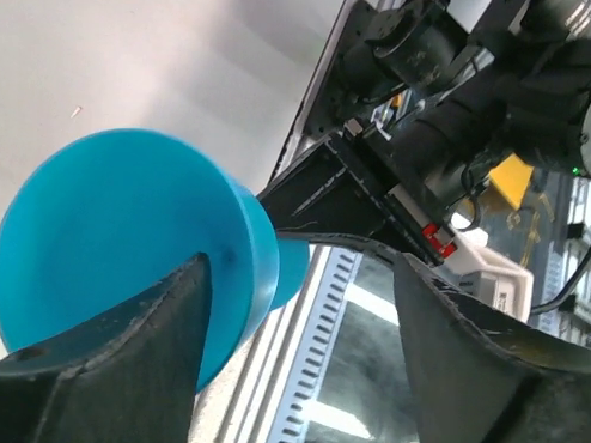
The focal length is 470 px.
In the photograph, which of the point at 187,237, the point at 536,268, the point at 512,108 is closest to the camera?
the point at 187,237

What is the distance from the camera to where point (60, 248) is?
0.514ft

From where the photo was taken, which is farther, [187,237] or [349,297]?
[349,297]

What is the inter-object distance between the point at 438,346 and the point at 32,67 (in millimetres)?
388

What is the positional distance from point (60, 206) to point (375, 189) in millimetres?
171

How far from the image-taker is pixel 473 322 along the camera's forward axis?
0.088m

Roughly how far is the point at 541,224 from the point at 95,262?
0.706 meters

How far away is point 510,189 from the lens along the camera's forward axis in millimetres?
668

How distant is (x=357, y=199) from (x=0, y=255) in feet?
0.607

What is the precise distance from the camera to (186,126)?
42.7 centimetres

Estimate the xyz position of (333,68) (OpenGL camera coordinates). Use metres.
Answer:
(0.042, 0.170, -0.512)

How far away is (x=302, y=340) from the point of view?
46.6 centimetres

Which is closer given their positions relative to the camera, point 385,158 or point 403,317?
point 403,317

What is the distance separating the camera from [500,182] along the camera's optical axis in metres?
0.657

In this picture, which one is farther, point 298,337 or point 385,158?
point 298,337

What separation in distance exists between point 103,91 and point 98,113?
20 mm

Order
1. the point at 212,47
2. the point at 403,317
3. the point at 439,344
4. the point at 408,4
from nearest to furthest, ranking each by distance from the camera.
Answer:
1. the point at 439,344
2. the point at 403,317
3. the point at 408,4
4. the point at 212,47

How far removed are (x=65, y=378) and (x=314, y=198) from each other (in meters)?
0.231

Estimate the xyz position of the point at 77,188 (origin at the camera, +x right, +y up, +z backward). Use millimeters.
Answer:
(-72, 11, -155)

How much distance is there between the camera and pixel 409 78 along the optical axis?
0.430m

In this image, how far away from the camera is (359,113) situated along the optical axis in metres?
0.532

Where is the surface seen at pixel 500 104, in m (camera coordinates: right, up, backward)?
(0.122, 0.070, -0.271)

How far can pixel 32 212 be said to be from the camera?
151 millimetres
